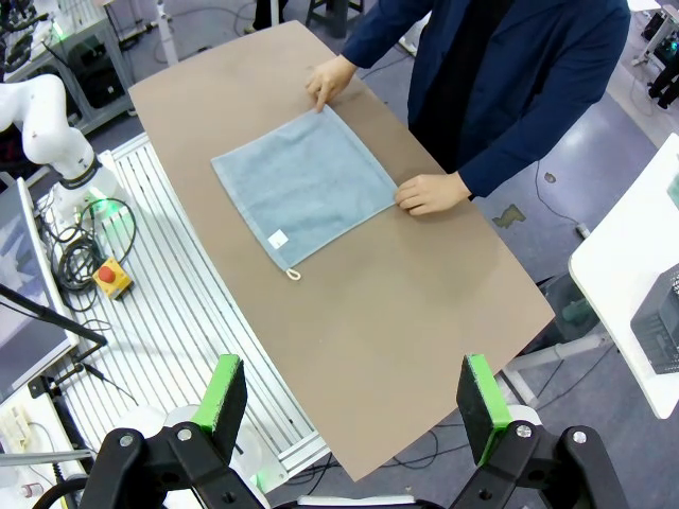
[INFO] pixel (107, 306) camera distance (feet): 2.8
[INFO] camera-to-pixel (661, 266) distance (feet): 3.0
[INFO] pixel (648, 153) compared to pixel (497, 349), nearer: pixel (497, 349)
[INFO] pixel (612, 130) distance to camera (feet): 8.0
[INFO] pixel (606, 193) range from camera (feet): 7.0
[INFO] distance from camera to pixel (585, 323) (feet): 4.2
